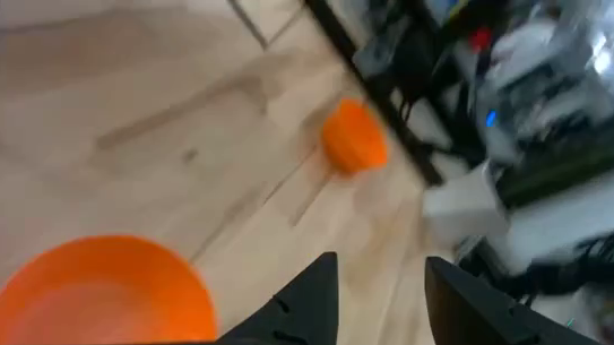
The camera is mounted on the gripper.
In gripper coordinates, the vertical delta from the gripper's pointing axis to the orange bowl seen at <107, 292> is seven centimetres down.
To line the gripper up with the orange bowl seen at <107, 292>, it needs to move sixteen centimetres to the left.
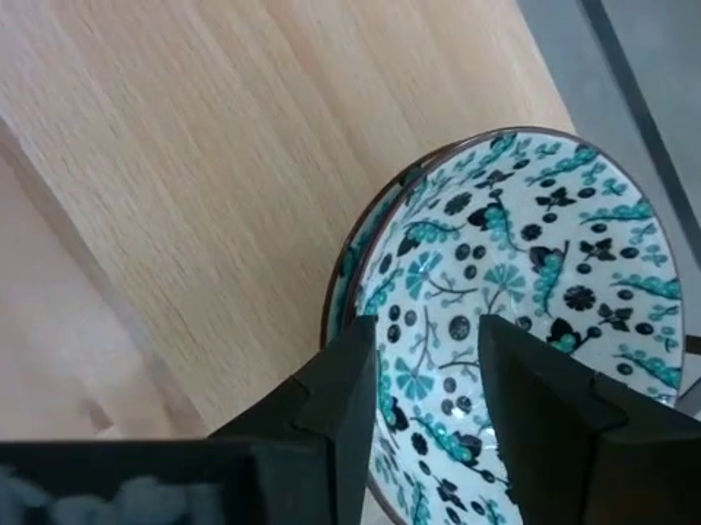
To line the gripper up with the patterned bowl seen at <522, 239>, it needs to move four centimetres to the right.
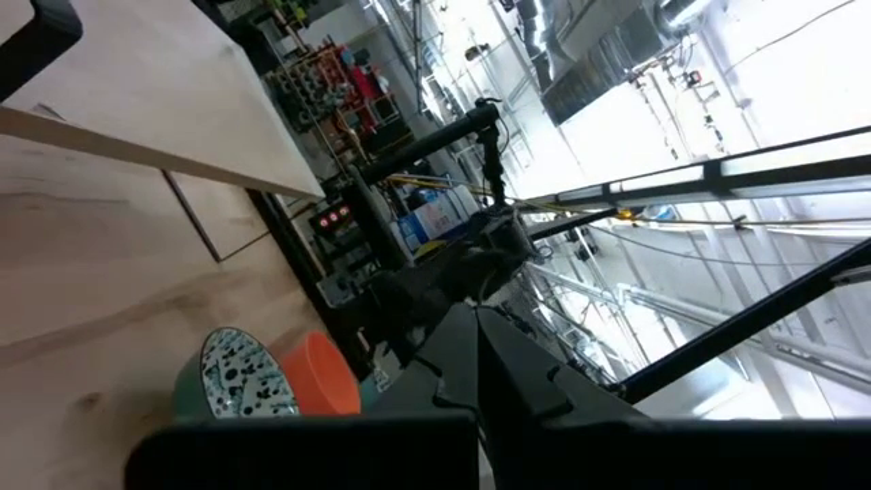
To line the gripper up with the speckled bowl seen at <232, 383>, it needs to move nineteen centimetres to the left.
